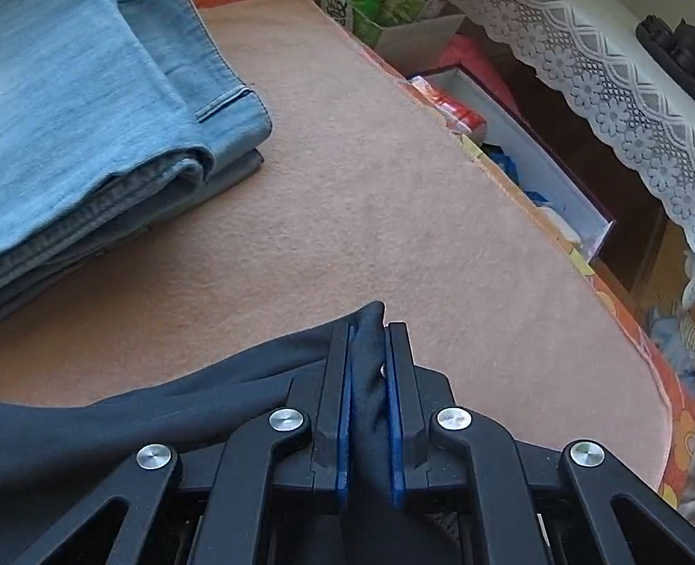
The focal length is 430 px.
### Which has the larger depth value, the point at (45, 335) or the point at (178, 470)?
point at (45, 335)

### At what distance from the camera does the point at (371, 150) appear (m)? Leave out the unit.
0.281

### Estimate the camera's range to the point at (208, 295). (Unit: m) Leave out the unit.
0.197

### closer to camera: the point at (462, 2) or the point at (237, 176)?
point at (237, 176)

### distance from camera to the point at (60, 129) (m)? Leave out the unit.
0.154

